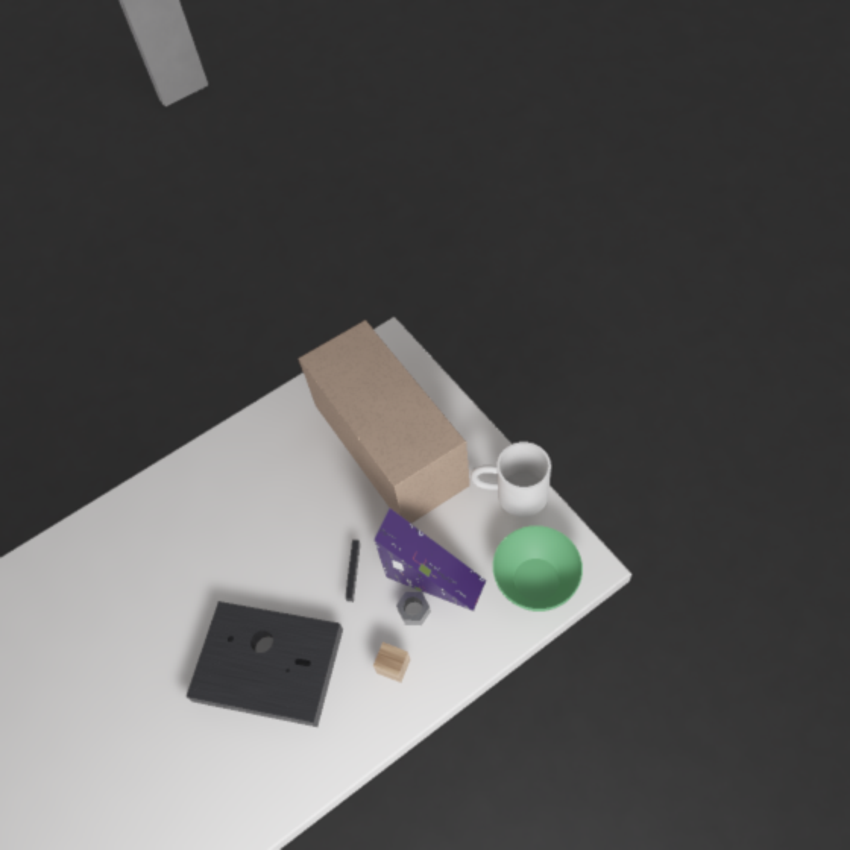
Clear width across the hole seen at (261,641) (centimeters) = 2.9
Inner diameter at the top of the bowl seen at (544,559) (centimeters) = 11.1
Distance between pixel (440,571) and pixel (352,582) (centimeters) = 12.4
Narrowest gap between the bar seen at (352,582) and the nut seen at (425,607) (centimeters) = 6.0
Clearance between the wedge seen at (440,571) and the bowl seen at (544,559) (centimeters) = 2.8
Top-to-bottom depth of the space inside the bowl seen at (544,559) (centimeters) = 4.4
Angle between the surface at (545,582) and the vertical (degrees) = 90
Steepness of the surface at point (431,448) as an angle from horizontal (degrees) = 0
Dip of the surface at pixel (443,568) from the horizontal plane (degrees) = 45
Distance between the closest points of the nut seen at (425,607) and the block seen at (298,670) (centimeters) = 7.5
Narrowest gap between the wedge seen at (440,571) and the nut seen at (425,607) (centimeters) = 0.7
